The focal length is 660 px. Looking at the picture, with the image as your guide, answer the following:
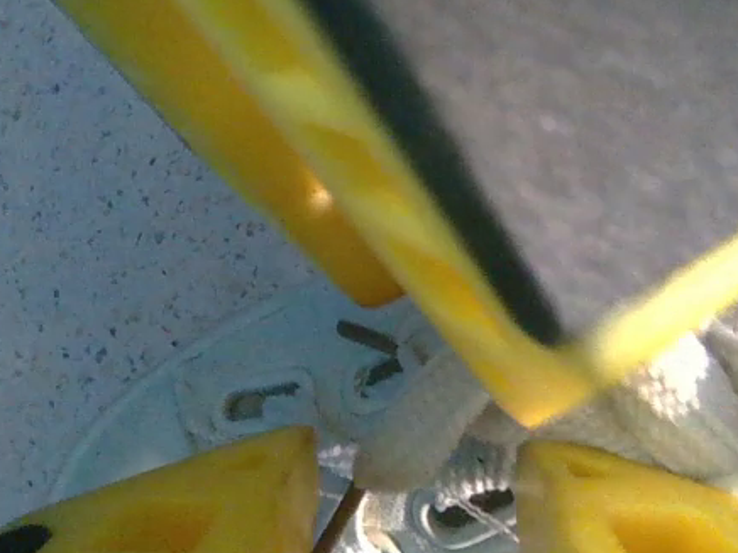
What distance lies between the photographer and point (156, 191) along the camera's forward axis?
0.22 metres

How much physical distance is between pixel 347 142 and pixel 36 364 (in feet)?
0.67

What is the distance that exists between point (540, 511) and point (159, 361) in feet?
0.51

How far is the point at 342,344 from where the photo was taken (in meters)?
0.13

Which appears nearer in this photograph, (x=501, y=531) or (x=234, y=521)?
(x=234, y=521)

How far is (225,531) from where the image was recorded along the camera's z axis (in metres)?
0.07

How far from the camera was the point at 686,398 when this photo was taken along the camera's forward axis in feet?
0.24

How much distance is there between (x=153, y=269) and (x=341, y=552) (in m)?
0.12

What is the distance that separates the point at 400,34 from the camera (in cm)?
2.5

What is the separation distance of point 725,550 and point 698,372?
19 millimetres

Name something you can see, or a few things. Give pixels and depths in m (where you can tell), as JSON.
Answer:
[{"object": "eyelets", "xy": [259, 401], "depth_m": 0.135}, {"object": "flat white lace", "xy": [412, 425]}]

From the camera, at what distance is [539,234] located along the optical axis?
30 mm

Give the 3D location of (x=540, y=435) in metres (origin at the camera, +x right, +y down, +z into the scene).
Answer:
(0.022, 0.020, 0.085)

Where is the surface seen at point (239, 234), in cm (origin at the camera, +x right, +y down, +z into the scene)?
(-4.0, -1.3, 20.8)

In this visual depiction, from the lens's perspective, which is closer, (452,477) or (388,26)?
(388,26)

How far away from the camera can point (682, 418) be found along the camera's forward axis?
72 mm

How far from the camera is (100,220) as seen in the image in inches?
8.78

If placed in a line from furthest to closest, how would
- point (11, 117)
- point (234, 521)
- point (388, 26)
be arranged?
point (11, 117)
point (234, 521)
point (388, 26)
